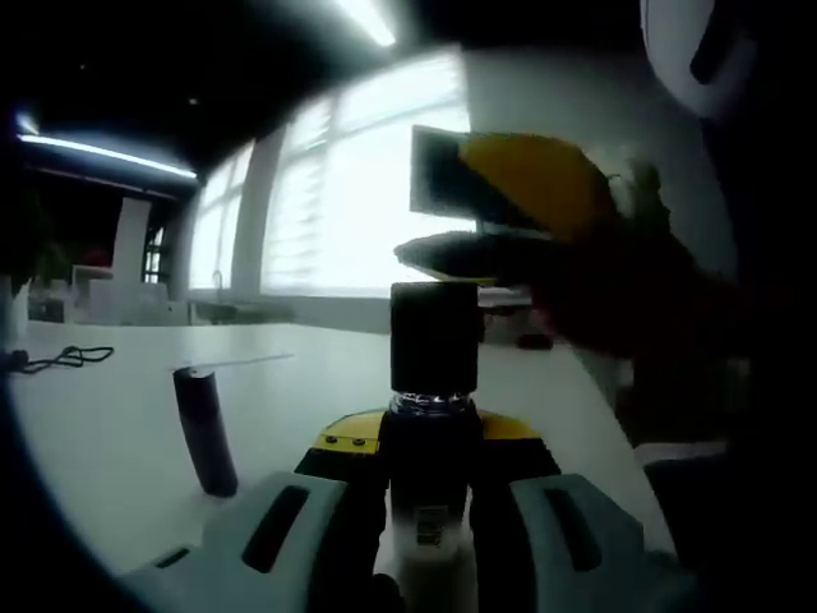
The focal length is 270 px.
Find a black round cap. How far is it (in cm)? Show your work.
Location: (435, 316)
Endpoints: (435, 282), (435, 393)
Apparent size = 393 - 282 = 111 px
Physical size ≈ 3.9 cm
Depth = focal length * physical size / apparent size = 270 * 3.9 / 111 = 9.5 cm
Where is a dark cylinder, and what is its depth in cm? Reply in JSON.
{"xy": [197, 395], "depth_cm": 10.4}
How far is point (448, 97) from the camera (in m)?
1.28
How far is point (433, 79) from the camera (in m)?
1.32
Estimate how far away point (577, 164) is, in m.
0.07
